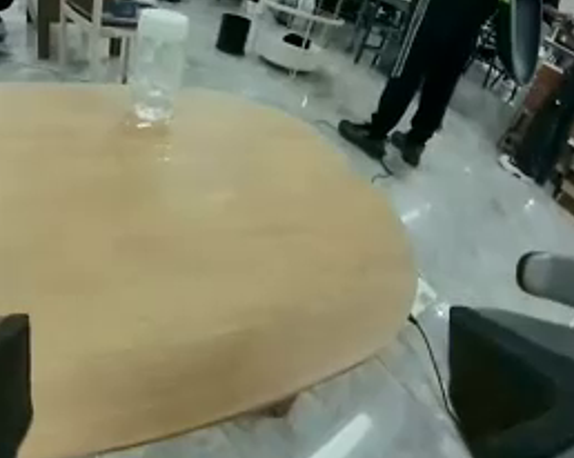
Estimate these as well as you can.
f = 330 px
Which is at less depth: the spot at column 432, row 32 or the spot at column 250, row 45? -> The spot at column 432, row 32
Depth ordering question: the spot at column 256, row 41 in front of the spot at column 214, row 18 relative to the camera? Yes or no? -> Yes
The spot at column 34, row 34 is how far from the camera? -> 4.9 ft
